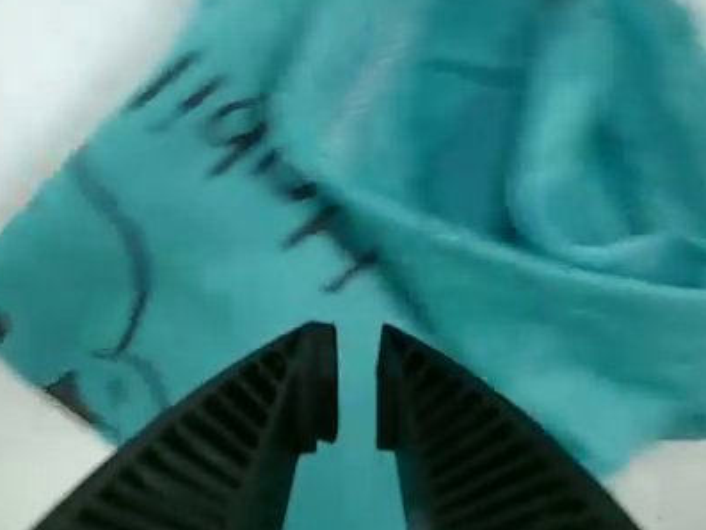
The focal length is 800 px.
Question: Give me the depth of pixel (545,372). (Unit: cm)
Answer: 19.9 cm

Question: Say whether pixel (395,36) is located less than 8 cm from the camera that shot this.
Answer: no

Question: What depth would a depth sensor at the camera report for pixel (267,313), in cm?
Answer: 19.2 cm

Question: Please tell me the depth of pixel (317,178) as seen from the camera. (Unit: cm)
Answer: 17.8 cm

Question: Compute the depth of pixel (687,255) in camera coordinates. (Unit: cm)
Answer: 18.5 cm

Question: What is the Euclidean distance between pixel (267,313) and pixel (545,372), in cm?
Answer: 7.0 cm

